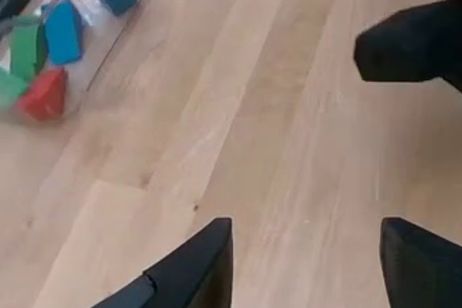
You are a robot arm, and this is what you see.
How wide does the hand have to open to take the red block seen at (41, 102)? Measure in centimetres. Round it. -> 4
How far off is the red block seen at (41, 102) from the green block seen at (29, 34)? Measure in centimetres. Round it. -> 10
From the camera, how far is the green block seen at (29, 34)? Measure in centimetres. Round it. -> 43
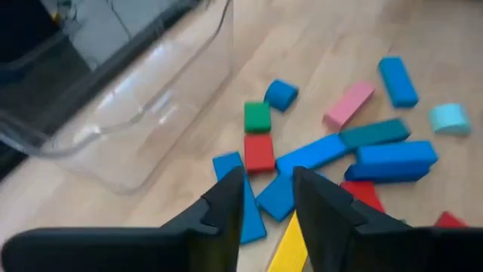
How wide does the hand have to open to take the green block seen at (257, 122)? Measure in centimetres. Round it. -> 3
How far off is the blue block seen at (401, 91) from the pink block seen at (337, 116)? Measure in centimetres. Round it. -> 9
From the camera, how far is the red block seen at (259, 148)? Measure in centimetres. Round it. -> 25
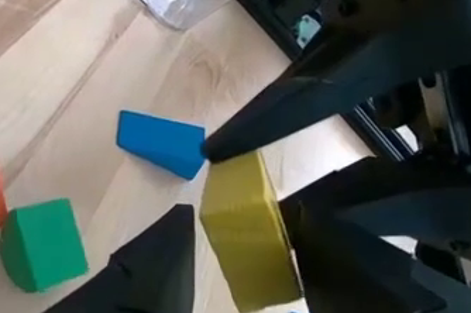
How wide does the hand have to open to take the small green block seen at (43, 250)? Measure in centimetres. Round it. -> 3
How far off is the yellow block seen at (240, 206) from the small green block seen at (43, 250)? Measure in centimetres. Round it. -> 14
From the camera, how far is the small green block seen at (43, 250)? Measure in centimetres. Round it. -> 21
